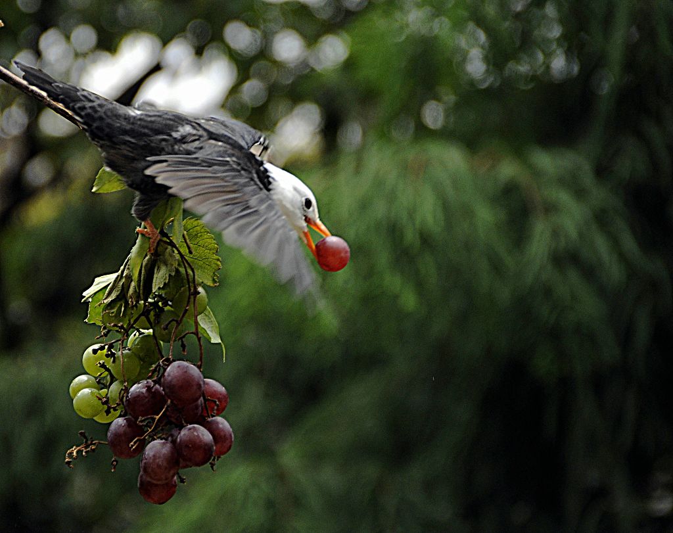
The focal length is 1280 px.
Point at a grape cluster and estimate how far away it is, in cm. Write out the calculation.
Position in the image: (152, 411)
Endpoints: (88, 347), (213, 464)
Apparent size = sqrt((213 - 88)**2 + (464 - 347)**2) = 171 px
Actual size ~ 9.2 cm
Distance = focal length * actual size / apparent size = 1280 * 9.2 / 171 = 68.9 cm
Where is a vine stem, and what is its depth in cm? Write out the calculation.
Position in the image: (193, 298)
Endpoints: (169, 236), (198, 369)
Apparent size = sqrt((198 - 169)**2 + (369 - 236)**2) = 136 px
Actual size ~ 7.3 cm
Distance = focal length * actual size / apparent size = 1280 * 7.3 / 136 = 68.7 cm
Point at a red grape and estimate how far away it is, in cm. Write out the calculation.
Position in the image: (183, 383)
Endpoints: (177, 361), (188, 404)
Apparent size = sqrt((188 - 177)**2 + (404 - 361)**2) = 44 px
Actual size ~ 2.3 cm
Distance = focal length * actual size / apparent size = 1280 * 2.3 / 44 = 66.9 cm
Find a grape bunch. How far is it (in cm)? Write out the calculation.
Position in the image: (148, 363)
Endpoints: (148, 500), (167, 201)
Apparent size = sqrt((167 - 148)**2 + (500 - 201)**2) = 300 px
Actual size ~ 16.4 cm
Distance = focal length * actual size / apparent size = 1280 * 16.4 / 300 = 70.0 cm
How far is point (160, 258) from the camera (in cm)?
70.0
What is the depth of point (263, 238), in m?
0.718
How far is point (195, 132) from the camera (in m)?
0.754
